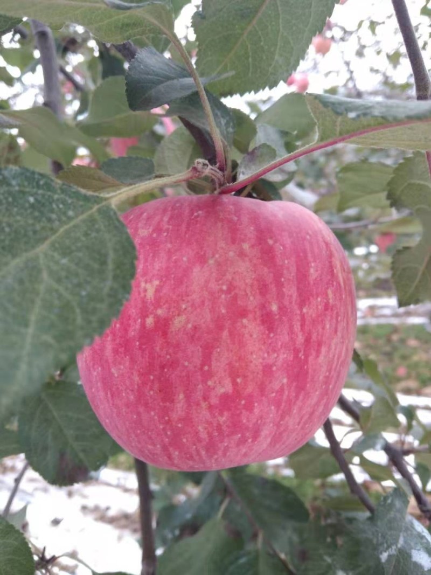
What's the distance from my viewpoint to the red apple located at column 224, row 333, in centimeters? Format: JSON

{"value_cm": 24.1}

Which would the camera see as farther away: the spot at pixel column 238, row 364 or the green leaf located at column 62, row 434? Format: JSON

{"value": "green leaf located at column 62, row 434"}

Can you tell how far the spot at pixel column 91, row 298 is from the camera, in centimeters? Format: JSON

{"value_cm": 20.1}

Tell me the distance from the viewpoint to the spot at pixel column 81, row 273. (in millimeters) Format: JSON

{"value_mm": 204}

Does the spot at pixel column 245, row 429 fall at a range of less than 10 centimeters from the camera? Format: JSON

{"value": false}

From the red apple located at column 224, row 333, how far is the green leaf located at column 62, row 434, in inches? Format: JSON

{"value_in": 5.0}

